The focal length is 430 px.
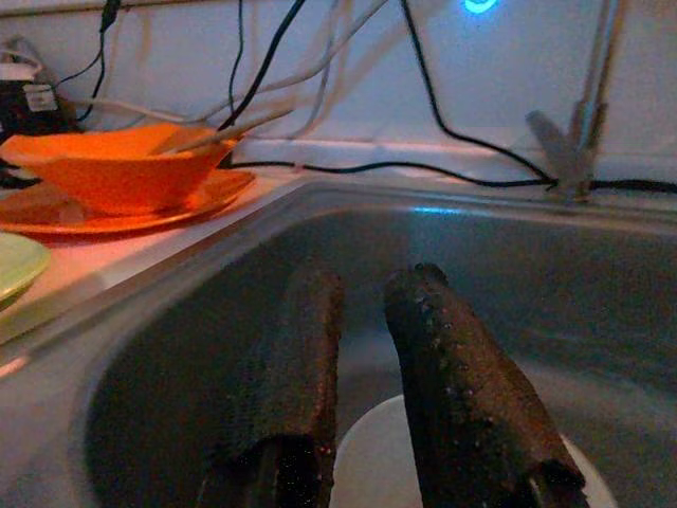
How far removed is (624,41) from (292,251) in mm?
355

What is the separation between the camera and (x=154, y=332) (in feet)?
0.73

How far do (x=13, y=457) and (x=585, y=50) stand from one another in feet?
1.59

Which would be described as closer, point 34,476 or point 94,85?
point 34,476

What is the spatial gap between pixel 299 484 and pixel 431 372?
0.086ft

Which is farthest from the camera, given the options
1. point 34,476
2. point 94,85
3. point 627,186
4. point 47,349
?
point 94,85

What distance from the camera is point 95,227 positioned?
0.32 metres

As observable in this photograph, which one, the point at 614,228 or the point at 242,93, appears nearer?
the point at 614,228

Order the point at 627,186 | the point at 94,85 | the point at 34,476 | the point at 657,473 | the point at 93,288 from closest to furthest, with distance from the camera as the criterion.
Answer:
the point at 34,476, the point at 93,288, the point at 657,473, the point at 627,186, the point at 94,85

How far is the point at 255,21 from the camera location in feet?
1.56

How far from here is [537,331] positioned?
0.40m

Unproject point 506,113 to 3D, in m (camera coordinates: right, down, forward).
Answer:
(0.171, -0.138, 0.428)

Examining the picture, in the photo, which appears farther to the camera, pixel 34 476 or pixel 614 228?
pixel 614 228

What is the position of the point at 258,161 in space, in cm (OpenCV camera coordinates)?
(-10.3, -11.3, 54.4)

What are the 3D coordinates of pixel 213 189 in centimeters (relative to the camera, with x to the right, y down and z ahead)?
(-12.0, -5.7, 40.2)

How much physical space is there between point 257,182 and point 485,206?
0.787ft

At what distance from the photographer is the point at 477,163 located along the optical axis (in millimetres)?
449

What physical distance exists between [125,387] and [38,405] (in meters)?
0.04

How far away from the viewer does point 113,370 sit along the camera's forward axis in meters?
0.19

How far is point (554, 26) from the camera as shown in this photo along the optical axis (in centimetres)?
38.5

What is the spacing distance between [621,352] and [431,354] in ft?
1.29

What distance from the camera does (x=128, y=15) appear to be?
54.4cm

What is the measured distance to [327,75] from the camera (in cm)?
47.8
